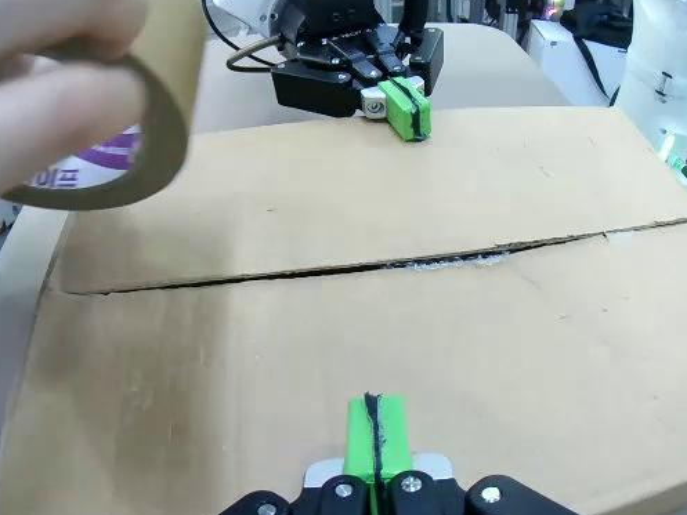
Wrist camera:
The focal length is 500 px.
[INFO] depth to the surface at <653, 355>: 16.8 cm
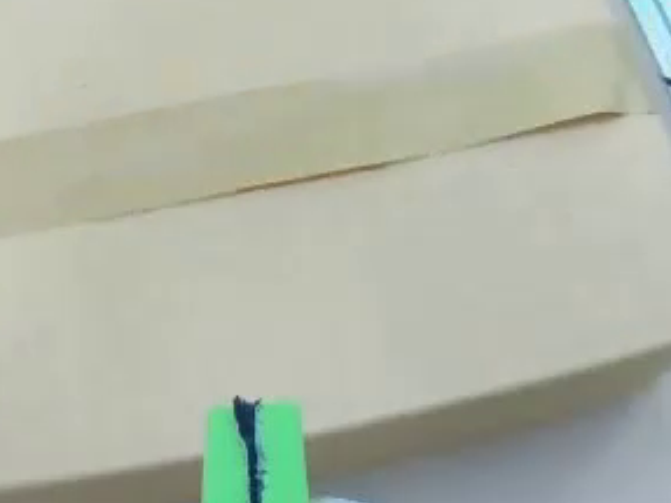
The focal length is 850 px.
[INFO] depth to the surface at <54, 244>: 32.0 cm
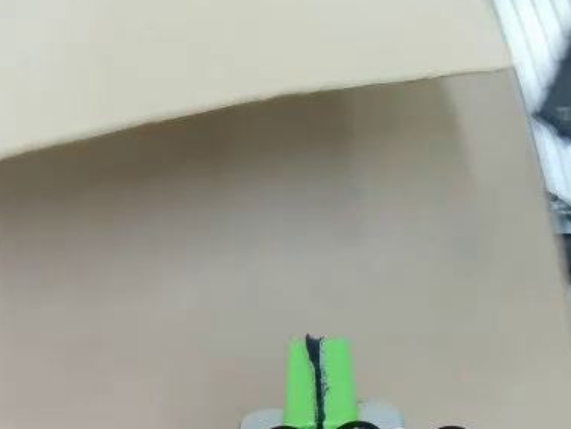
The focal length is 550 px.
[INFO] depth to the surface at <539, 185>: 39.7 cm
